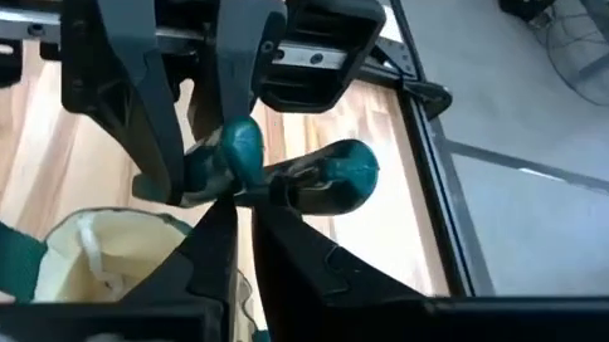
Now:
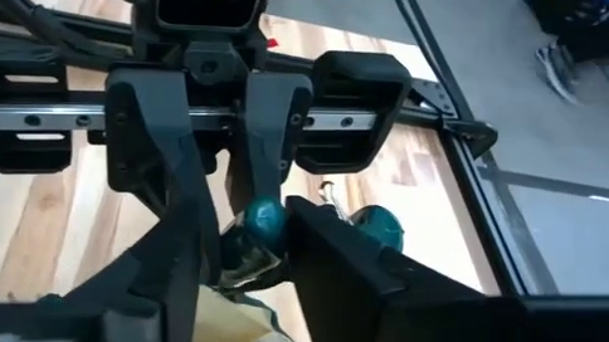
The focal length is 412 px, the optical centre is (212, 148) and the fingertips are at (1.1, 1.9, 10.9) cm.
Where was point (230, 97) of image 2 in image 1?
[200, 20]
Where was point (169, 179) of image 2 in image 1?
[130, 94]
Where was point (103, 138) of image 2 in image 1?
[58, 54]
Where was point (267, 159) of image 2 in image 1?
[237, 83]
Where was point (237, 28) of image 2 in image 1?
out of view
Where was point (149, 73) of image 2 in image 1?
out of view
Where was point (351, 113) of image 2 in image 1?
[322, 50]
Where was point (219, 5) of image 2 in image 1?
out of view
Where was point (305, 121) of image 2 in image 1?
[275, 53]
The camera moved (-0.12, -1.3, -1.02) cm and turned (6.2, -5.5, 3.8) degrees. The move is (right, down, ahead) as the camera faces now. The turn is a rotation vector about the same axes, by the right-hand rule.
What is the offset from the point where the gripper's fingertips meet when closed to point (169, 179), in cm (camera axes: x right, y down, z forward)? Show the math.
Match in image 1: (130, 94)
Lens distortion: small
With the camera's turn undone = (130, 94) rotated by (-6.2, 5.5, -3.8) degrees = (169, 143)
Parallax in y = 143 - 179 = -36 px
Pixels from centre = 143 - 148 = -5 px
Depth = (focal length × move down - pixels from centre × move ahead) / parallax = (412 × (-1.3) - (-5) × (-1.02)) / (-36) = (-535.6 - 5.1) / (-36) = -540.7 / (-36) = 15.0 cm
Right of the camera = (x - centre x) × depth / focal length = (169 - 212) × 15.0 / 412 = -1.6 cm
Down from the camera = (y - centre y) × depth / focal length = (179 - 148) × 15.0 / 412 = 1.1 cm
From the fingertips = (right, down, depth) - fingertips = (-1.6, 1.1, 15.0) - (1.1, 1.9, 10.9) = (-2.7, -0.8, 4.1) cm
Between the fingers? no
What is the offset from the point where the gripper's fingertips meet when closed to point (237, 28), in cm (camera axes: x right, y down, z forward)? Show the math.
Match in image 1: out of view, so can't triangulate
Depth by eye ≈ 18.5 cm
Right of the camera = (x - centre x) × depth / focal length = (237 - 212) × 18.5 / 412 = 1.1 cm
Down from the camera = (y - centre y) × depth / focal length = (28 - 148) × 18.5 / 412 = -5.4 cm
From the fingertips = (right, down, depth) - fingertips = (1.1, -5.4, 18.5) - (1.1, 1.9, 10.9) = (0.0, -7.3, 7.6) cm
Between the fingers? no
